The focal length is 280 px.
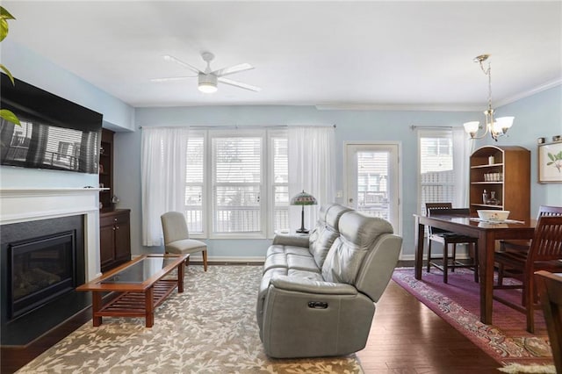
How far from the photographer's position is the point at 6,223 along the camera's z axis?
253 cm

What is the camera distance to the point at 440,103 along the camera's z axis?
4.67m

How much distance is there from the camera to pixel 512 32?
2525 millimetres

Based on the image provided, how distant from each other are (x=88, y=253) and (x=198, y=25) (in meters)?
3.08

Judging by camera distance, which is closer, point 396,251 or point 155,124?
point 396,251

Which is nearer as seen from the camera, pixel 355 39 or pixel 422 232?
pixel 355 39

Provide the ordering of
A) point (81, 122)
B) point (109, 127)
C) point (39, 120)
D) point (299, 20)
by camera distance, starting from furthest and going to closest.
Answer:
point (109, 127) > point (81, 122) > point (39, 120) > point (299, 20)

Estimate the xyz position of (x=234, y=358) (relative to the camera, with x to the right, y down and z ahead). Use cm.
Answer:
(-34, 126, 206)

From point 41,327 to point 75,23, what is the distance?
8.77 ft

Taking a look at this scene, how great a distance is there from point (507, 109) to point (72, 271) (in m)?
6.65

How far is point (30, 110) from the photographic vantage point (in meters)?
2.70

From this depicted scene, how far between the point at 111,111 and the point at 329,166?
343 centimetres

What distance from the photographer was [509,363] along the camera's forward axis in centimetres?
199

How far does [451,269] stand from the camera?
416 centimetres

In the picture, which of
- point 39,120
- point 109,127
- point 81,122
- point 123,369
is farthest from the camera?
point 109,127

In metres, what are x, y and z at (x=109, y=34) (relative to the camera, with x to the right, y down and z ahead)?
(-1.55, -1.37, 2.54)

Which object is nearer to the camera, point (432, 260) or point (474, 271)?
point (474, 271)

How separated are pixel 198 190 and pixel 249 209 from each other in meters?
0.93

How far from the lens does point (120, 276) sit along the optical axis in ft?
9.04

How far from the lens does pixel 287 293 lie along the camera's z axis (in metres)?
1.90

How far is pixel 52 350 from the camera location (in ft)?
7.13

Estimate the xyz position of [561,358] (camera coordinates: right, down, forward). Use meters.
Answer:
(1.26, 0.77, 1.26)

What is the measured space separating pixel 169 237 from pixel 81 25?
2679 mm
